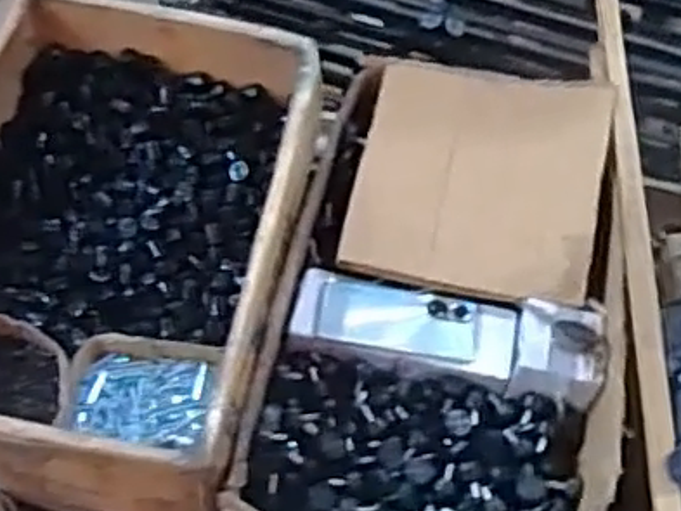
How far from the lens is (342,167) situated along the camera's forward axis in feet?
3.688

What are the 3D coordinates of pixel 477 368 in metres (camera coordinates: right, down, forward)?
(0.136, 0.112, 0.995)

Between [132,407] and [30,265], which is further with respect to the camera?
[30,265]

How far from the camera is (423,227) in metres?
1.056

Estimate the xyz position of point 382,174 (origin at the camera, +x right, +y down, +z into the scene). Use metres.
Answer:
(0.044, -0.087, 1.077)

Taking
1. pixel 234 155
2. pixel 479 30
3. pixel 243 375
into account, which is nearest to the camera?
pixel 243 375

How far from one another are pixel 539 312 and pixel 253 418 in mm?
310

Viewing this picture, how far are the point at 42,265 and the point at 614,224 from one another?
1.991 feet

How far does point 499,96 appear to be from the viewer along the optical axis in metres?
1.094

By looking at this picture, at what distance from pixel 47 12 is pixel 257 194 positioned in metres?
0.316

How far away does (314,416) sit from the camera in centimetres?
97.4

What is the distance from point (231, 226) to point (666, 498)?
50.1 cm

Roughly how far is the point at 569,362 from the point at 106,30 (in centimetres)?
62.2

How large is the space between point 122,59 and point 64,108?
87 millimetres

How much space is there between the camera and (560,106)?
42.50 inches

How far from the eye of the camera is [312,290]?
1032 millimetres

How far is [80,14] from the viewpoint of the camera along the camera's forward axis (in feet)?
3.637

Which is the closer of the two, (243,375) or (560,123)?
(243,375)

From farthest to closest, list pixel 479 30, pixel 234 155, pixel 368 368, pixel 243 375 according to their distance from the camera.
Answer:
pixel 479 30
pixel 234 155
pixel 368 368
pixel 243 375

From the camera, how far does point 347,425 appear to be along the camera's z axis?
3.180 feet

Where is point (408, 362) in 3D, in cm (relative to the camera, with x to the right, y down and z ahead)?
(6.8, 10.8, 100.1)

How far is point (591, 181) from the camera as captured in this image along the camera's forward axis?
1042mm

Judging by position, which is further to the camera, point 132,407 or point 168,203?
point 168,203
